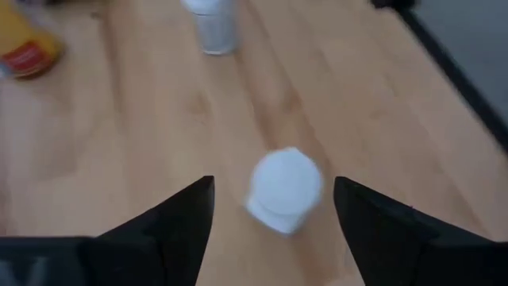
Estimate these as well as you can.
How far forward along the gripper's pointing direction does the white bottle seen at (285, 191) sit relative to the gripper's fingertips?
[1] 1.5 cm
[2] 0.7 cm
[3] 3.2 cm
[3] 3.2 cm

